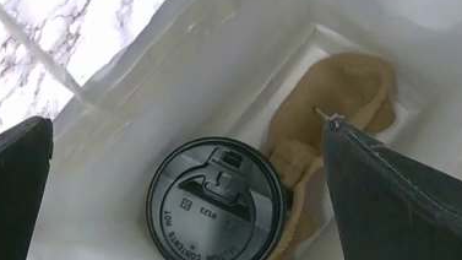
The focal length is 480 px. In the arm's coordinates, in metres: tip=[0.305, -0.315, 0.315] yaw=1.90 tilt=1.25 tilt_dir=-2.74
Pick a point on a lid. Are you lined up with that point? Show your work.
Lid: pixel (217, 195)
Spot straight below the gripper: (254, 190)
Offset right in the picture ≈ -0.023 m
Offset up in the picture ≈ -0.002 m
Picture right, in the arm's axes = (cos(yaw), sin(yaw)) = (cos(1.90), sin(1.90)) = (-0.323, 0.946)
Picture up, in the arm's axes = (-sin(yaw), cos(yaw)) = (-0.946, -0.323)
Move = offset right × picture right + offset up × picture up = -0.023 × (-0.323, 0.946) + (-0.002) × (-0.946, -0.323) = (0.009, -0.021) m
Target = tip + move = (0.305, -0.315) + (0.009, -0.021) = (0.314, -0.336) m
Distance to move = √(0.009² + (-0.021)²) = 0.023 m
Lined up (within 0.02 m)? 0.023 ≥ 0.02, so no
